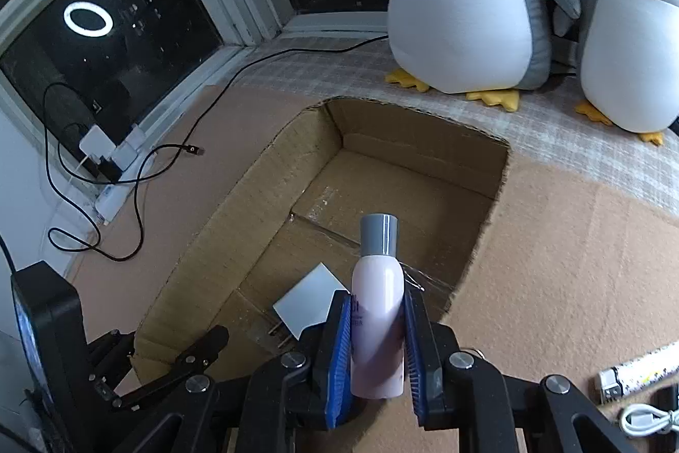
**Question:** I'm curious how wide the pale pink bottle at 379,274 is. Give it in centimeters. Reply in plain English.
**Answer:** Edge to edge, the pale pink bottle at 379,274 spans 1.7 cm.

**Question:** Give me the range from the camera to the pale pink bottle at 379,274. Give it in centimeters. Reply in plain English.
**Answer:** Measured from the camera, the pale pink bottle at 379,274 is 11.1 cm away.

